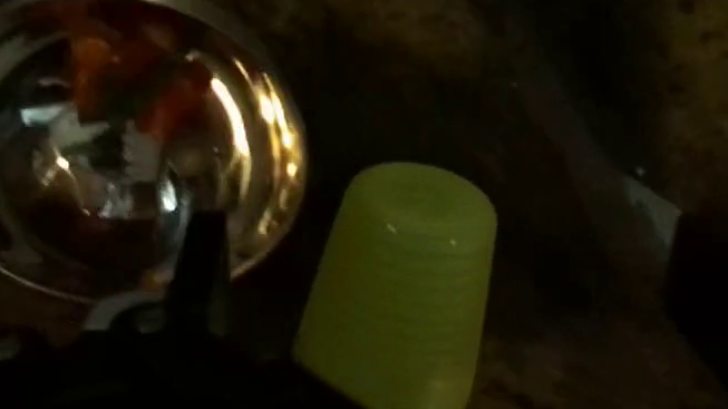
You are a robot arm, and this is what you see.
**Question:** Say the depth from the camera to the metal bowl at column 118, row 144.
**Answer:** 280 millimeters

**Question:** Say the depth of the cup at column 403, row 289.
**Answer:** 295 millimeters

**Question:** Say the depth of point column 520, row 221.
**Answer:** 360 millimeters

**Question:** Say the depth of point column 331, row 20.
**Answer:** 293 millimeters

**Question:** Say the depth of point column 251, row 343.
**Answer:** 394 millimeters

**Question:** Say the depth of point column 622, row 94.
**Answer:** 324 millimeters

